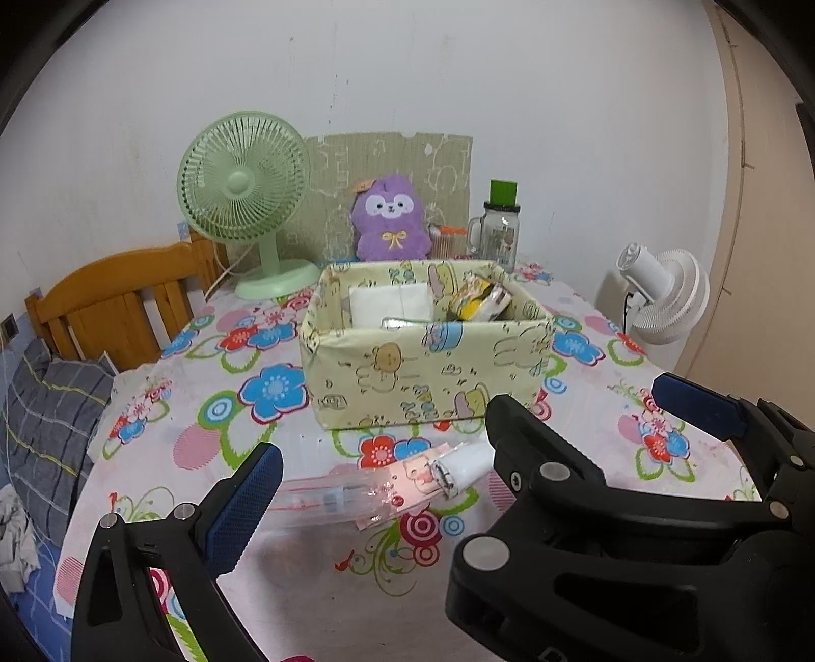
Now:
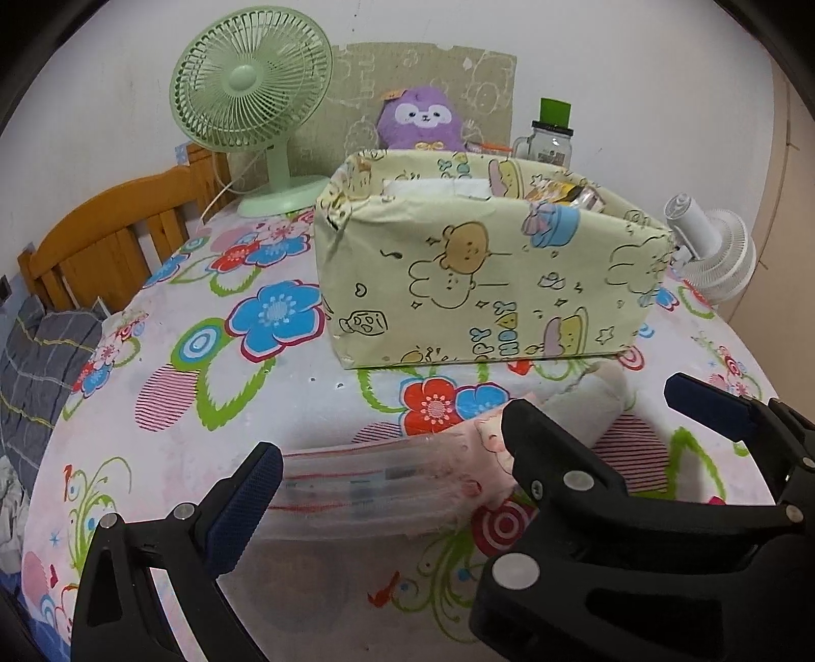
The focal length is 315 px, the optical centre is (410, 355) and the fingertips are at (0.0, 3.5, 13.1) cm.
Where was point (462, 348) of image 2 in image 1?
[398, 415]
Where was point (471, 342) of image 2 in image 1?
[403, 411]
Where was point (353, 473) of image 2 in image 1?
[324, 487]
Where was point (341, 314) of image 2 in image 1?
[318, 397]
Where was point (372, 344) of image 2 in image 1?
[339, 415]
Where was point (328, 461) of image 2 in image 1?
[310, 482]
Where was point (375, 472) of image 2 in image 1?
[338, 488]
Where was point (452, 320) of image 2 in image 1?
[387, 398]
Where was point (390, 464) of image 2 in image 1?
[347, 485]
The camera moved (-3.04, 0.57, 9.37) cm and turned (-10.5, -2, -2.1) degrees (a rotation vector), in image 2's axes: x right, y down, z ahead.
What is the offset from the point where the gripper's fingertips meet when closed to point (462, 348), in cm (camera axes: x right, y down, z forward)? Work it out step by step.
In image 1: (398, 415)
Lens distortion: small
With the camera's turn undone = (398, 415) rotated by (10.5, 2, 2.1) degrees = (408, 356)
Shift in x = 408 - 462 = -54 px
Pixels from centre = 408 - 410 = -2 px
Depth = (focal length · move right - pixels from centre · move ahead) / shift = (315 · (-3.04) - (-2) · 9.37) / (-54) = (-957.6 - (-18.74)) / (-54) = -938.86 / (-54) = 17.4 cm
Right of the camera = (x - centre x) · depth / focal length = (462 - 410) · 17.4 / 315 = 2.9 cm
Down from the camera = (y - centre y) · depth / focal length = (348 - 355) · 17.4 / 315 = -0.4 cm
Offset = (right, down, depth) - fingertips = (2.9, -0.4, 17.4) - (0.0, 3.5, 13.1) = (2.9, -3.9, 4.3) cm
Would closing now pinch that exact spot? no
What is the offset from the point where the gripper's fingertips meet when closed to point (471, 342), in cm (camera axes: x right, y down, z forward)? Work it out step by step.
In image 1: (403, 411)
Lens distortion: small
With the camera's turn undone = (403, 411) rotated by (10.5, 2, 2.1) degrees = (413, 353)
Shift in x = 413 - 471 = -58 px
Pixels from centre = 413 - 410 = 3 px
Depth = (focal length · move right - pixels from centre · move ahead) / shift = (315 · (-3.04) - 3 · 9.37) / (-58) = (-957.6 - 28.11) / (-58) = -985.71 / (-58) = 17.0 cm
Right of the camera = (x - centre x) · depth / focal length = (471 - 410) · 17.0 / 315 = 3.3 cm
Down from the camera = (y - centre y) · depth / focal length = (342 - 355) · 17.0 / 315 = -0.7 cm
Offset = (right, down, depth) - fingertips = (3.3, -0.7, 17.0) - (0.0, 3.5, 13.1) = (3.3, -4.2, 3.9) cm
Would closing now pinch that exact spot? no
